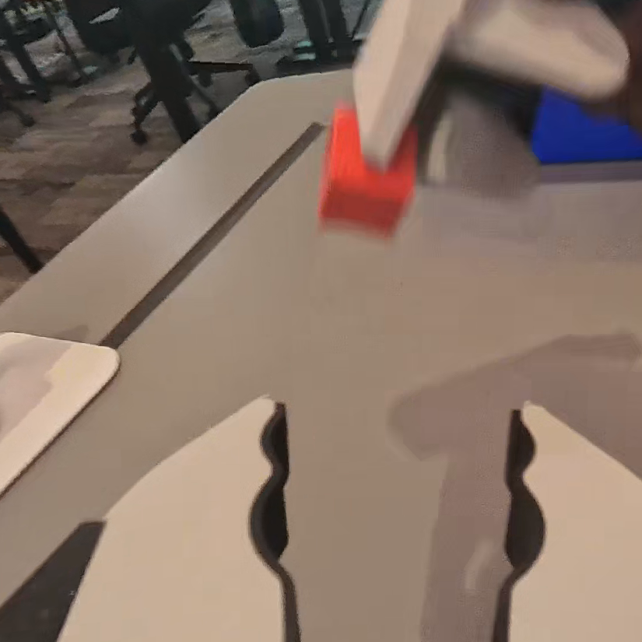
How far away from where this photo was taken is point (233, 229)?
58.2cm

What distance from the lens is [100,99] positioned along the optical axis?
166.10 inches

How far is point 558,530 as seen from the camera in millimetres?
84

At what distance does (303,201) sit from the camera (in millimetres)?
584

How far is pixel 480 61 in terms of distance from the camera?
16.0cm

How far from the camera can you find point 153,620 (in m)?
0.073

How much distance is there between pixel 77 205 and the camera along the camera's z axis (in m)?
3.032

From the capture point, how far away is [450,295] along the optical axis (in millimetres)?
410

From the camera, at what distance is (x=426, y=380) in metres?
0.354
